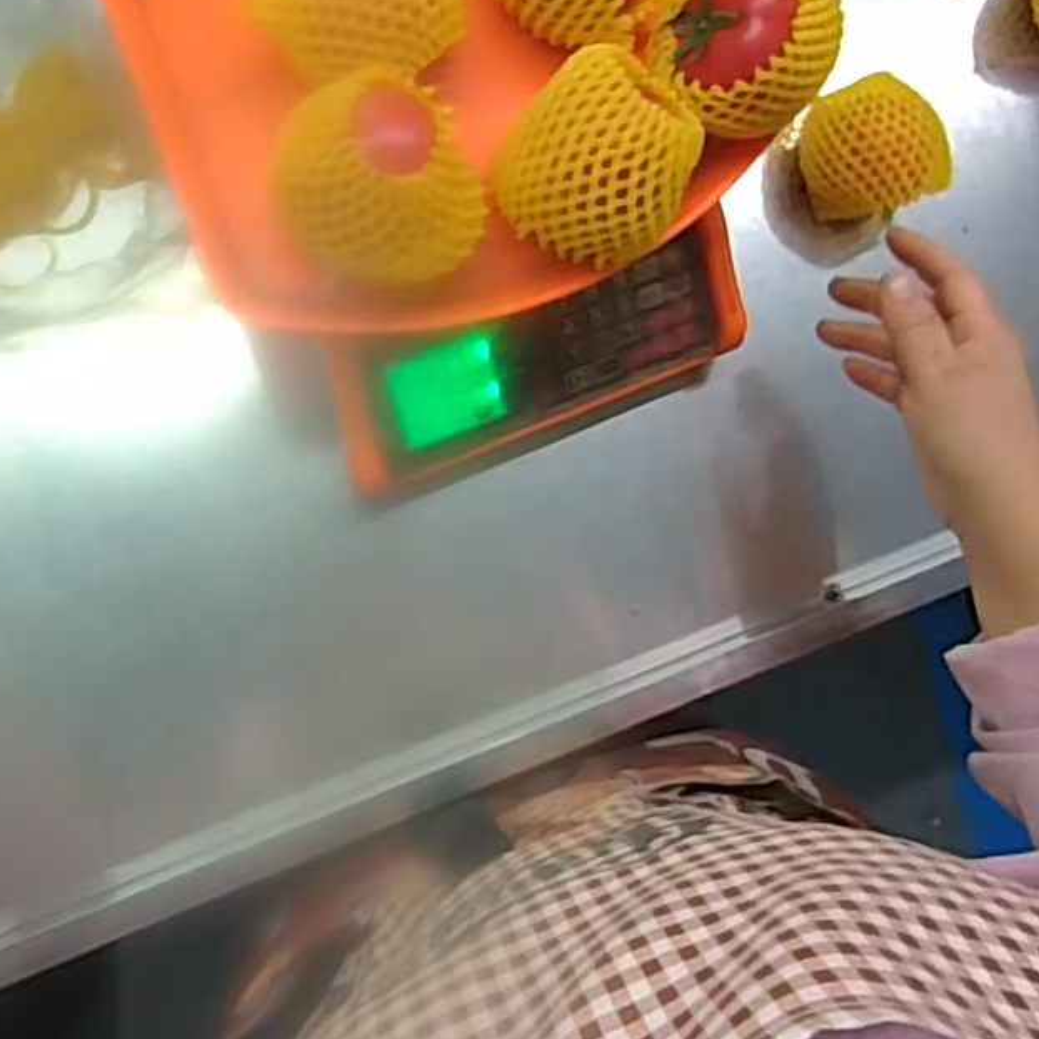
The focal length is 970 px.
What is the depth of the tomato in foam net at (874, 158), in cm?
57.2
